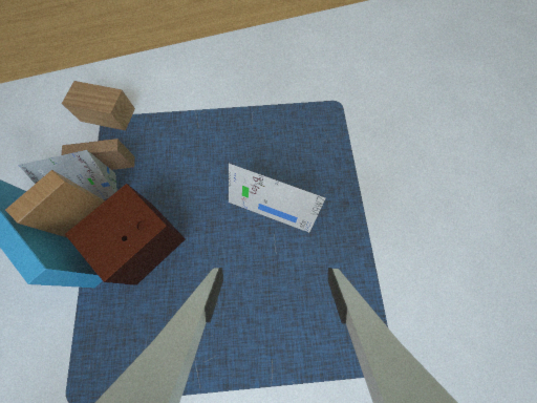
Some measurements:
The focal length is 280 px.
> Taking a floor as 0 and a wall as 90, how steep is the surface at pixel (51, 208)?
90°
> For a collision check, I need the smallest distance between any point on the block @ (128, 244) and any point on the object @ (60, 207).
2 cm
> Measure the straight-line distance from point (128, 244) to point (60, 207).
9 cm
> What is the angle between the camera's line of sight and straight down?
19°
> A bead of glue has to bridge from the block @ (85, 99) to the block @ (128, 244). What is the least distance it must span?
13 cm
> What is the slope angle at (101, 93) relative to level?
0°
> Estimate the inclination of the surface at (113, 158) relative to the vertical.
0°
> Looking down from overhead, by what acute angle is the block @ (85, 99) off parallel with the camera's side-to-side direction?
13°
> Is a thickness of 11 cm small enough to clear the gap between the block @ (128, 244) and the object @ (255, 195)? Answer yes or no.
no
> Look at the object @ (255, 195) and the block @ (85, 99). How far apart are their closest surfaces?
20 cm
